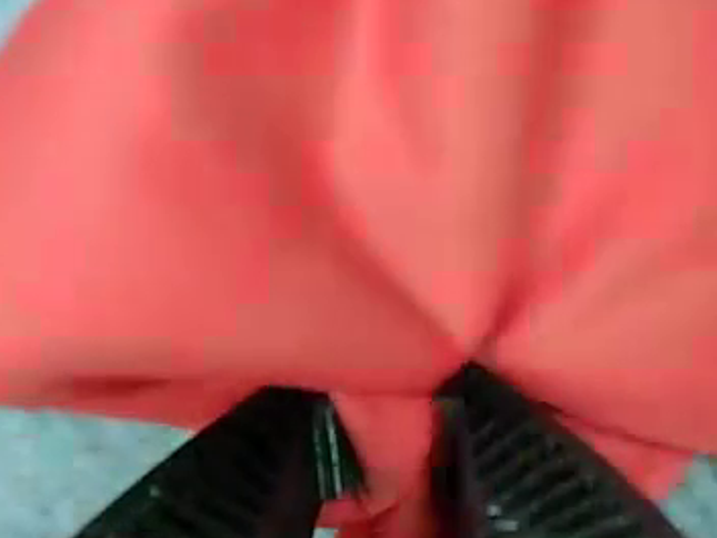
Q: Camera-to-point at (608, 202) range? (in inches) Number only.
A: 4.4
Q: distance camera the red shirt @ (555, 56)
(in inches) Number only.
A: 4.2
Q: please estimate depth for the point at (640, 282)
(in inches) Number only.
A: 4.3
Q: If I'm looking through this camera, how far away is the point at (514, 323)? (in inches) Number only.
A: 4.4
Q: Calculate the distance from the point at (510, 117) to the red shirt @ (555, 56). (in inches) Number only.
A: 0.4
